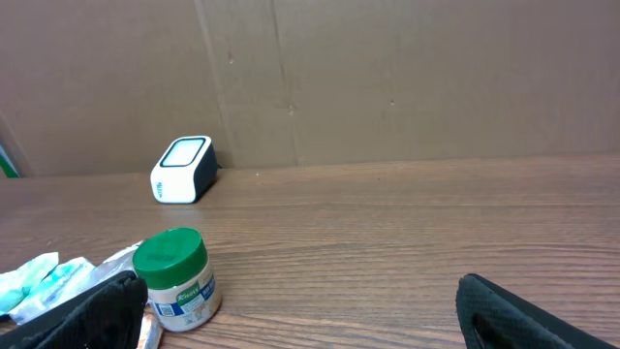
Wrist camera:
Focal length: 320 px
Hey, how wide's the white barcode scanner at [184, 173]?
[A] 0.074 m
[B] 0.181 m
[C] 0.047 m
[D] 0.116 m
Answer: D
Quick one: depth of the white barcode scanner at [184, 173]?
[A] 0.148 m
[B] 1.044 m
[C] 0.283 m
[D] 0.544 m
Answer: D
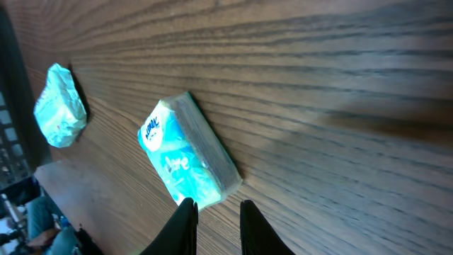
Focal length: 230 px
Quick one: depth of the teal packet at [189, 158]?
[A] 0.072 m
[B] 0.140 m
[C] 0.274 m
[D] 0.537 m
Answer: B
